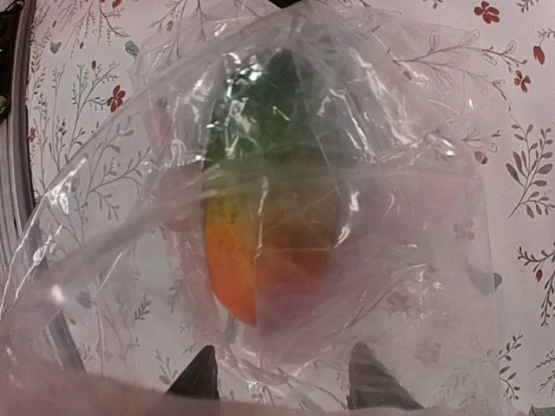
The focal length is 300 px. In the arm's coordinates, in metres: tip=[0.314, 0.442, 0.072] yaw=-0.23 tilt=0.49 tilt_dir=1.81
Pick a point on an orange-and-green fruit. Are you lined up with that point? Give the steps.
Orange-and-green fruit: at (272, 220)
Where the gripper would land: (304, 313)
Error right in the image ≈ -0.014 m
Error up in the image ≈ 0.047 m
Image right, in the arm's axes = (cos(yaw), sin(yaw)) = (cos(-0.23), sin(-0.23)) = (0.974, -0.228)
Image up, in the arm's axes = (-sin(yaw), cos(yaw)) = (0.228, 0.974)
Move = error right · image right + error up · image up = -0.014 · (0.974, -0.228) + 0.047 · (0.228, 0.974) = (-0.003, 0.049) m
Target = tip + move = (0.314, 0.442) + (-0.003, 0.049) = (0.311, 0.491) m
Distance to move = √((-0.003)² + 0.049²) = 0.049 m
Lined up (within 0.02 m)? 0.049 ≥ 0.02, so no
